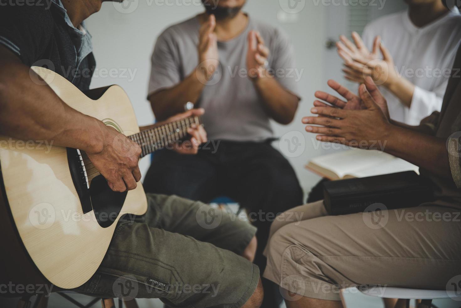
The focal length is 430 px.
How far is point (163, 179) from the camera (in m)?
1.253
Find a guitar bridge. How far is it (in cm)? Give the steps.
Pixel: (80, 178)
Endpoints: (72, 148), (88, 212)
Size in pixels = sqrt((88 - 72)**2 + (212 - 148)**2) = 66 px
Real size ~ 12.7 cm
Depth = focal length * real size / size in pixels = 430 * 12.7 / 66 = 82.7 cm
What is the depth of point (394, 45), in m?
1.563
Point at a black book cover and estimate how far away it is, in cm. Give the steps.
Pixel: (376, 192)
Endpoints: (324, 197), (431, 186)
Size in pixels = sqrt((431 - 324)**2 + (197 - 186)**2) = 108 px
Real size ~ 22.8 cm
Depth = focal length * real size / size in pixels = 430 * 22.8 / 108 = 90.8 cm
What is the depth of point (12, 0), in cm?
74.9
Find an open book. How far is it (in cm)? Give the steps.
Pixel: (358, 164)
Endpoints: (305, 166), (416, 166)
Size in pixels = 416 - 305 = 111 px
Real size ~ 32.1 cm
Depth = focal length * real size / size in pixels = 430 * 32.1 / 111 = 124.4 cm
